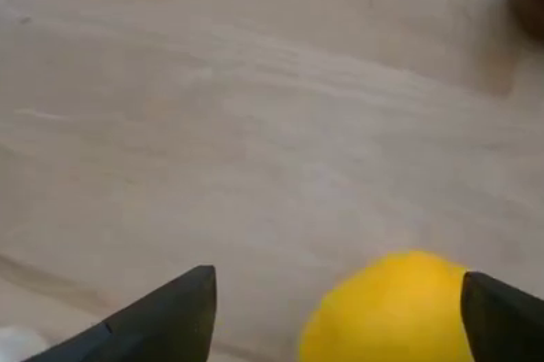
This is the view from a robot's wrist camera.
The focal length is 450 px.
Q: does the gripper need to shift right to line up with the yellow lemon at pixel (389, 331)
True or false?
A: True
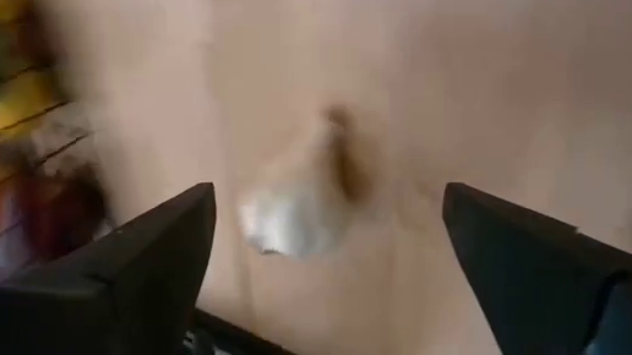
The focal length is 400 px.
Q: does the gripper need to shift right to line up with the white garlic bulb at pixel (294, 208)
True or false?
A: False
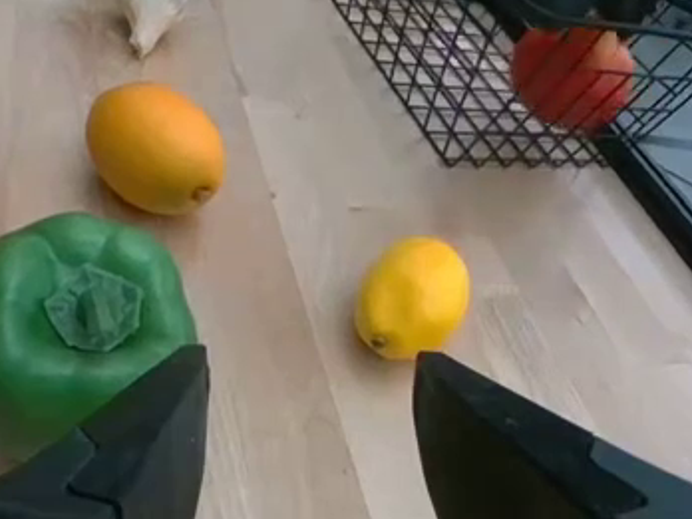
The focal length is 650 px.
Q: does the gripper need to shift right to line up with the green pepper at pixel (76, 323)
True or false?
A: False
